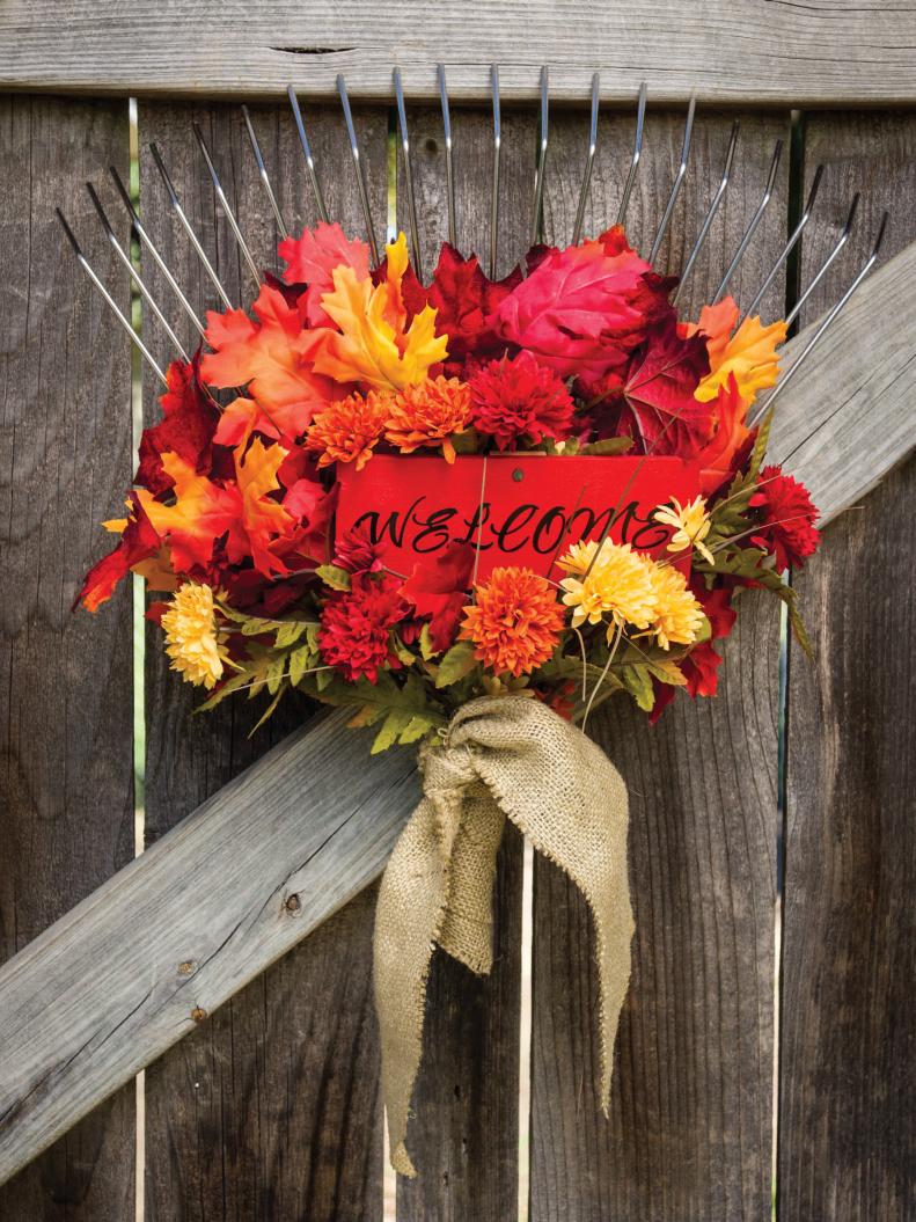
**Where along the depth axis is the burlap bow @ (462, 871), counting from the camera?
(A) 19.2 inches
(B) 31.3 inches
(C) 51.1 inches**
(B) 31.3 inches

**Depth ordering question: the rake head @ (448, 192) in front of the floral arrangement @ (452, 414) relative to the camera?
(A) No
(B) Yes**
(A) No

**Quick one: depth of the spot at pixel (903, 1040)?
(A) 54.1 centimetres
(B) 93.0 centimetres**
(B) 93.0 centimetres

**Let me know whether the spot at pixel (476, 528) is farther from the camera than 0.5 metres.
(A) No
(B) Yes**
(B) Yes

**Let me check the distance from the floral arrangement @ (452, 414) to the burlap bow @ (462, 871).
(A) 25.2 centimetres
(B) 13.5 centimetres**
(A) 25.2 centimetres

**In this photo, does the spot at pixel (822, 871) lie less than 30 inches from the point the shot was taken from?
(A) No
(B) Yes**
(A) No

